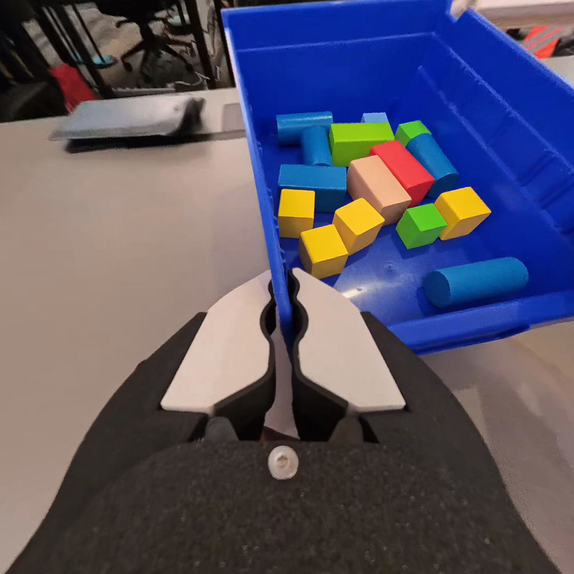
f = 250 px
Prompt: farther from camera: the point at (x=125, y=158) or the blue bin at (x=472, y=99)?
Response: point at (x=125, y=158)

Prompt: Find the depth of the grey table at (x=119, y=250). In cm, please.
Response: 28.5

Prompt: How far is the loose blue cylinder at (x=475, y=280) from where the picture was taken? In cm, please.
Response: 17.6

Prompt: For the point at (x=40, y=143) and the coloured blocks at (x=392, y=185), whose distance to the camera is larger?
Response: point at (x=40, y=143)

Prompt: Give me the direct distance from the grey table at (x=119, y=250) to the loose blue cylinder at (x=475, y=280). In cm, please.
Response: 34.4

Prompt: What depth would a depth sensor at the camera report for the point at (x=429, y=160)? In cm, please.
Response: 23.5

